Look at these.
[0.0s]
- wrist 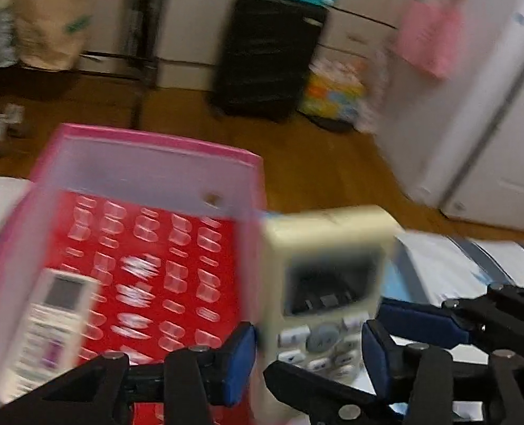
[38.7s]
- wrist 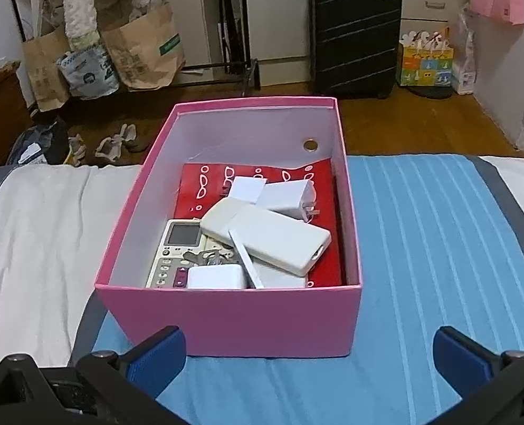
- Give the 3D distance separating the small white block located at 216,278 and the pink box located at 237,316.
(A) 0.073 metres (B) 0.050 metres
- (A) 0.073 metres
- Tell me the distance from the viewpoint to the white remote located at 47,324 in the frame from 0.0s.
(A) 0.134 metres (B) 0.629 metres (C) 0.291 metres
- (C) 0.291 metres
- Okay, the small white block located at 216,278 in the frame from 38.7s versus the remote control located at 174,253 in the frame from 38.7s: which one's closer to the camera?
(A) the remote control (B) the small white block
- (B) the small white block
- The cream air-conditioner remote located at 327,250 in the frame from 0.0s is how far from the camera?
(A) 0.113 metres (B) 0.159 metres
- (B) 0.159 metres
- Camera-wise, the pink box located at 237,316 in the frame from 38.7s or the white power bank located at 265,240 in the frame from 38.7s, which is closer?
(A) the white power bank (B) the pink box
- (B) the pink box
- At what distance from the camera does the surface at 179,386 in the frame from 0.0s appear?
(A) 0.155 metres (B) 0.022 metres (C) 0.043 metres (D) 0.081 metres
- (D) 0.081 metres
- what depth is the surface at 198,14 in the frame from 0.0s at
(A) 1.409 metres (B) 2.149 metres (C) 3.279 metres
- (A) 1.409 metres
